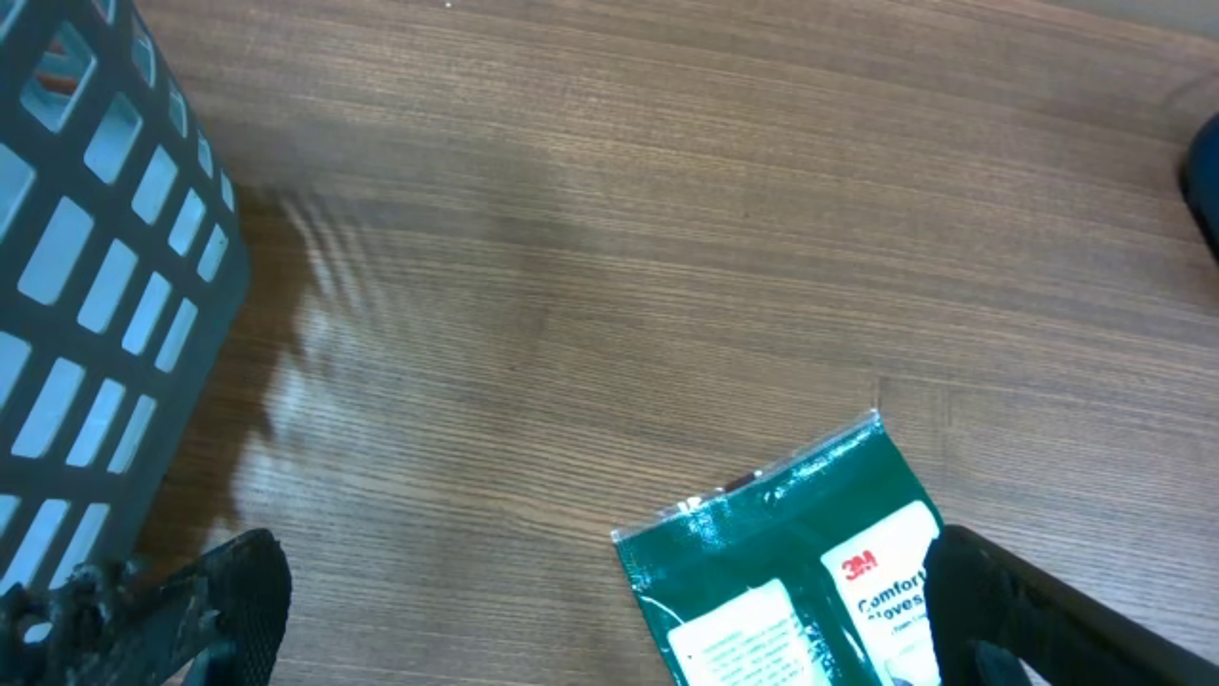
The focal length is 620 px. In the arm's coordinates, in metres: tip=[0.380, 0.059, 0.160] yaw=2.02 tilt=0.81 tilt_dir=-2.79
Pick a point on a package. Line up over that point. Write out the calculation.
Package: pixel (776, 574)
Going straight down, the gripper lands at: (567, 568)
Gap right in the image ≈ 0.089 m
Gap up in the image ≈ -0.002 m
Image right, in the arm's axes = (cos(yaw), sin(yaw)) = (cos(2.02), sin(2.02)) = (-0.434, 0.901)
Image up, in the arm's axes = (-sin(yaw), cos(yaw)) = (-0.901, -0.434)
Move = gap right · image right + gap up · image up = 0.089 · (-0.434, 0.901) + (-0.002) · (-0.901, -0.434) = (-0.037, 0.081) m
Goal = tip + move = (0.380, 0.059) + (-0.037, 0.081) = (0.343, 0.140) m
Distance to move = √((-0.037)² + 0.081²) = 0.089 m
Lined up already (within 0.02 m)? 0.089 ≥ 0.02, so no
